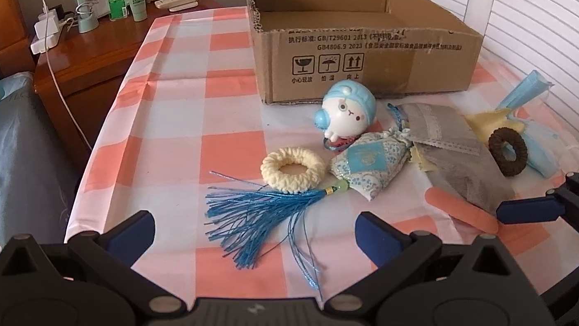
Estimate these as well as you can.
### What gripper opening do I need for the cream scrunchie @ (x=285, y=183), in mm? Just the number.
48

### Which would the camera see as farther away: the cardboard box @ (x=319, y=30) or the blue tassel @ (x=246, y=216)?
cardboard box

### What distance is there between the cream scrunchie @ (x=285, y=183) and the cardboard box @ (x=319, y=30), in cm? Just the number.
13.2

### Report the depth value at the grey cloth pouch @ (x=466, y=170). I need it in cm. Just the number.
19.9

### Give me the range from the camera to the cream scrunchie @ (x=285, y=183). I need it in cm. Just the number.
21.6

